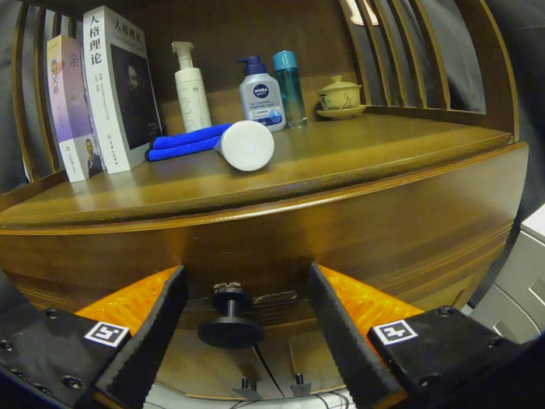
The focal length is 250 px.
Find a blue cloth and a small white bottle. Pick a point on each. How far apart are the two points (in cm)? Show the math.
Blue cloth: at (204, 145), depth ≈ 32.2 cm
Small white bottle: at (260, 95), depth ≈ 35.7 cm
Gap in the image plane ≈ 11.6 cm
Depth gap = 35.7 − 32.2 = 3.5 cm
Straight-line distance = √(gap in the image plane² + depth gap²) = √(11.6² + 3.5²) = 12.1 cm
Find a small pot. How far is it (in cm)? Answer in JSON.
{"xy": [340, 95], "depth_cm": 36.5}
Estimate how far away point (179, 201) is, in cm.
14.5
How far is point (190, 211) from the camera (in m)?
0.143
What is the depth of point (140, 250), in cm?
13.5
